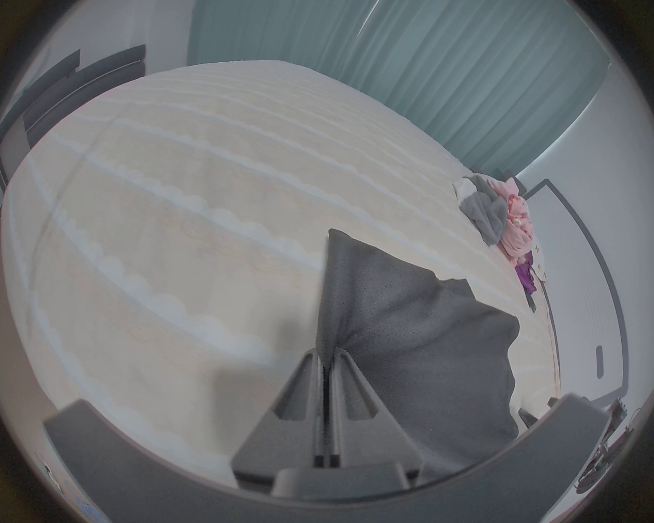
Between the spot at pixel 308,250 and the spot at pixel 227,357, the one that comes first in depth is the spot at pixel 227,357.
The spot at pixel 469,236 and the spot at pixel 352,198 differ in depth, and the closer of them is the spot at pixel 352,198.
The distance between the lens and the spot at pixel 213,115 is 7.2 in.
The actual distance between the spot at pixel 243,156 and the spot at pixel 267,303 is close to 6.3 in.
